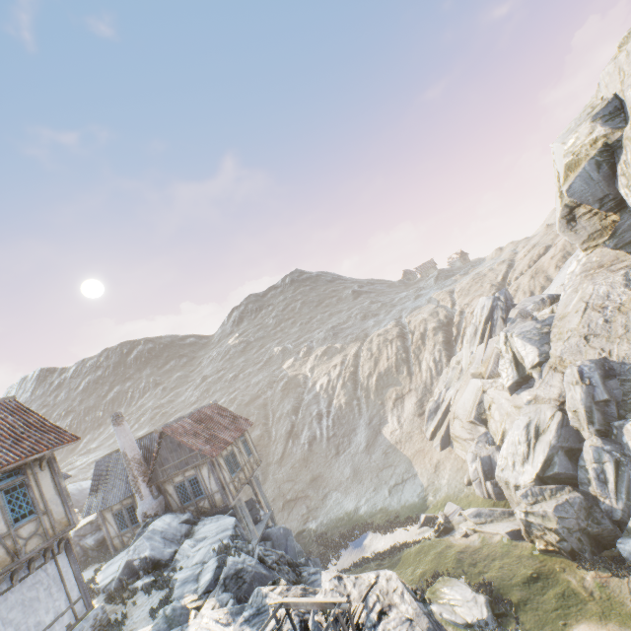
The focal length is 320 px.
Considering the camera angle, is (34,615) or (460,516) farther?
(460,516)

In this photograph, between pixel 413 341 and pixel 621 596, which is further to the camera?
pixel 413 341

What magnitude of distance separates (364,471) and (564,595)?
22831 millimetres

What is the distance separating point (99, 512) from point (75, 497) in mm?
30680

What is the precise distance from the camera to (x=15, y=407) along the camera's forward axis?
44.0 ft

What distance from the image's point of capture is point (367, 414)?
4362cm

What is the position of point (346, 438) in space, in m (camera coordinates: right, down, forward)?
(4.11, 16.23, 41.72)

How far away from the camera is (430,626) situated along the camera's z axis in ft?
19.8

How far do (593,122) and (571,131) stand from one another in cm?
298

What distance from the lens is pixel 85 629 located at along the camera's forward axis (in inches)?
438

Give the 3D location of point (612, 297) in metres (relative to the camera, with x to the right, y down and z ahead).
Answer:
(18.08, -1.11, 19.19)

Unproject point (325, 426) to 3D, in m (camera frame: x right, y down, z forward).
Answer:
(1.49, 15.94, 45.34)

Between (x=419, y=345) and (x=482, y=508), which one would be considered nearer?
(x=482, y=508)

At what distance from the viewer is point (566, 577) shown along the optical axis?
1449 cm

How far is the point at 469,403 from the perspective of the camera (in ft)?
97.9

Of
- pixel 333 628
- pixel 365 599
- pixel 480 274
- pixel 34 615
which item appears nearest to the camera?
pixel 333 628

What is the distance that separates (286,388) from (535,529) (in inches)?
1858

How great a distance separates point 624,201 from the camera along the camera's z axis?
1859 centimetres

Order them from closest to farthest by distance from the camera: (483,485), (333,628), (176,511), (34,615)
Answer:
(333,628), (34,615), (176,511), (483,485)

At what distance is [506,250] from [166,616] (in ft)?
245

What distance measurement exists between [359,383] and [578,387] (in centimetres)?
3497

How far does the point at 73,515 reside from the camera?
40.0ft

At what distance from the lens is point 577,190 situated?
19.3m
